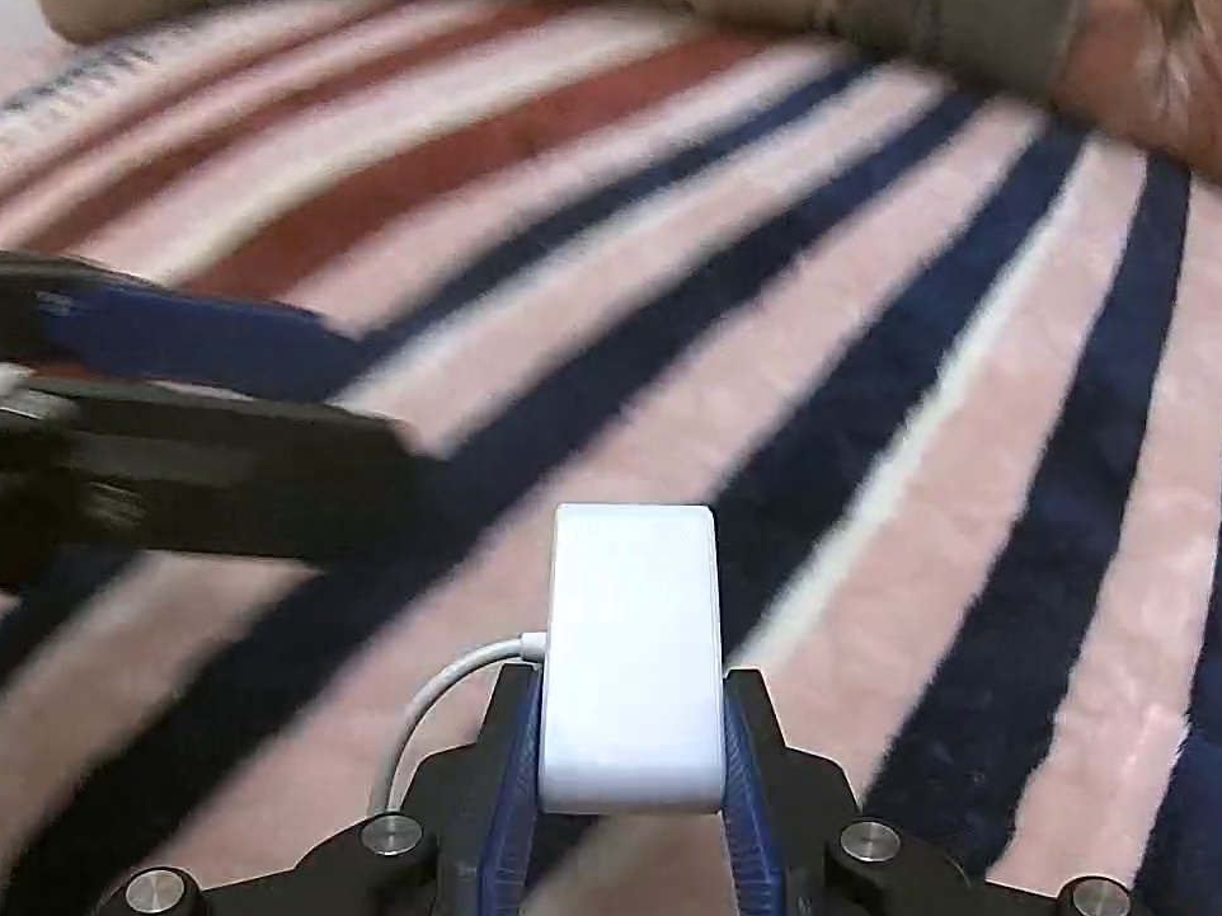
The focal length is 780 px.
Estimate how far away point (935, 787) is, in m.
0.15
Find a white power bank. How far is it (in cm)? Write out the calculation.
Location: (635, 649)
Endpoints: (545, 658), (722, 658)
Span in pixels = 722 - 545 = 177 px
Physical span ~ 2.6 cm
Distance = focal length * physical span / span in pixels = 780 * 2.6 / 177 = 11.5 cm
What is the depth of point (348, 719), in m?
0.16
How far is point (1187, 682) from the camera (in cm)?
15.6
